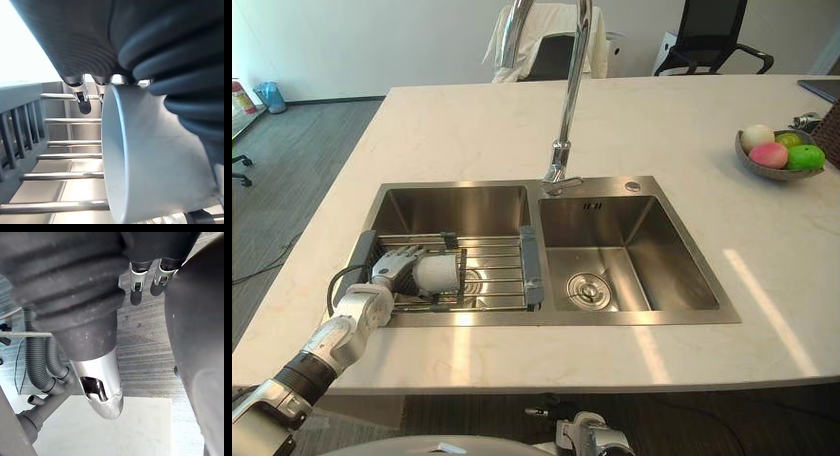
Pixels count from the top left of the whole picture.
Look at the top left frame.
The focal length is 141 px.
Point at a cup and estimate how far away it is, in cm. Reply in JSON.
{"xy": [156, 163], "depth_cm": 7.3}
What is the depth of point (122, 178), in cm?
14.2
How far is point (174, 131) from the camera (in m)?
0.08
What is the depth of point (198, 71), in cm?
4.9
